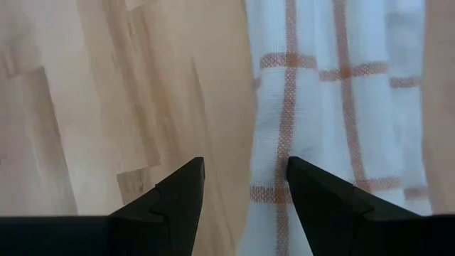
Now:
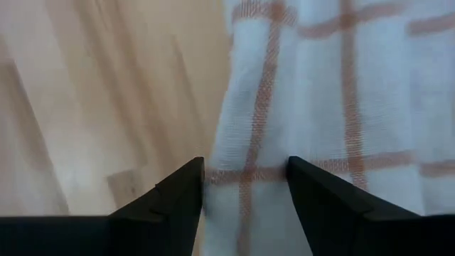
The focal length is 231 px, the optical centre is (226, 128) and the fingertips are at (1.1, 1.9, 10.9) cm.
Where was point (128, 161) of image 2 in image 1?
[140, 161]
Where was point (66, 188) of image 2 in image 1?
[77, 188]
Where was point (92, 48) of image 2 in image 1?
[119, 58]
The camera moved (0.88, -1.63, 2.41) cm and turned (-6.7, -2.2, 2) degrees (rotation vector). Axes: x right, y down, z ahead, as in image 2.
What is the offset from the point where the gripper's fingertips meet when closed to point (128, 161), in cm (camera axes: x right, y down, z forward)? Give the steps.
Same point in image 1: (140, 161)
Lens distortion: small
With the camera's turn undone = (140, 161) rotated by (6.7, 2.2, -2) degrees = (152, 136)
Parallax in y = 136 - 161 = -25 px
Pixels from centre = 136 - 128 = 8 px
Depth = (focal length × move down - pixels from centre × move ahead) / parallax = (231 × (-1.63) - 8 × 2.41) / (-25) = (-376.53 - 19.28) / (-25) = -395.81 / (-25) = 15.8 cm
Right of the camera = (x - centre x) × depth / focal length = (128 - 226) × 15.8 / 231 = -6.7 cm
Down from the camera = (y - centre y) × depth / focal length = (161 - 128) × 15.8 / 231 = 2.3 cm
Offset = (right, down, depth) - fingertips = (-6.7, 2.3, 15.8) - (1.1, 1.9, 10.9) = (-7.8, 0.4, 4.9) cm
Between the fingers? no
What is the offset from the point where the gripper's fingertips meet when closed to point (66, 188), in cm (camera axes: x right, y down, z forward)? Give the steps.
Same point in image 1: (77, 188)
Lens distortion: small
With the camera's turn undone = (77, 188) rotated by (6.7, 2.2, -2) degrees = (94, 164)
Parallax in x = 94 - 66 = 28 px
Pixels from centre = 94 - 226 = -132 px
Depth = (focal length × move right - pixels from centre × move ahead) / parallax = (231 × 0.88 - (-132) × 2.41) / 28 = (203.28 - (-318.12)) / 28 = 521.4 / 28 = 18.6 cm
Right of the camera = (x - centre x) × depth / focal length = (66 - 226) × 18.6 / 231 = -12.9 cm
Down from the camera = (y - centre y) × depth / focal length = (188 - 128) × 18.6 / 231 = 4.8 cm
Offset = (right, down, depth) - fingertips = (-12.9, 4.8, 18.6) - (1.1, 1.9, 10.9) = (-14.0, 2.9, 7.7) cm
Between the fingers? no
